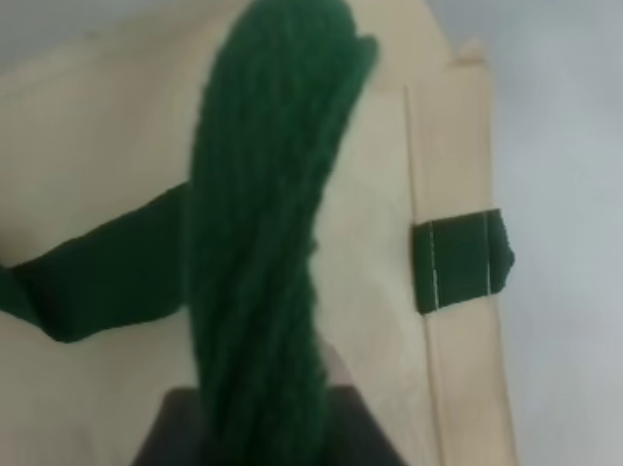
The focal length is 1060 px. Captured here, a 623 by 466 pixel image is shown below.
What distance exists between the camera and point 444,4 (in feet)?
1.63

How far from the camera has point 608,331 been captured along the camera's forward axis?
478 mm

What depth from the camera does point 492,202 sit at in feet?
1.55

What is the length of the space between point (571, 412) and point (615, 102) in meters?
0.14

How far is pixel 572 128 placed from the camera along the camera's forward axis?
495 mm

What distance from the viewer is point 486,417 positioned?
450 millimetres

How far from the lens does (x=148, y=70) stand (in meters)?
0.45

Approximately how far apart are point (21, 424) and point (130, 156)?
0.385ft

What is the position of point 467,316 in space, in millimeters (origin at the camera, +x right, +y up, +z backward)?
(66, -35, -458)

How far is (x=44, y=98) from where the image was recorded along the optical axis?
452mm

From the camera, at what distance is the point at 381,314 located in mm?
441

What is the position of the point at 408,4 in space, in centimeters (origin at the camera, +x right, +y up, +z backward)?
(4.3, 10.3, -48.1)

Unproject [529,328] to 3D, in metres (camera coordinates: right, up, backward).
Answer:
(0.094, -0.041, -0.473)

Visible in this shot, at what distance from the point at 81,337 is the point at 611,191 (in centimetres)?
24.4

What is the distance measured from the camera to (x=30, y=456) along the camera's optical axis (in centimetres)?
41.9

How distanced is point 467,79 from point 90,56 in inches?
6.61

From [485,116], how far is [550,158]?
3.7cm

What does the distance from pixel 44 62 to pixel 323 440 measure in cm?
38.0
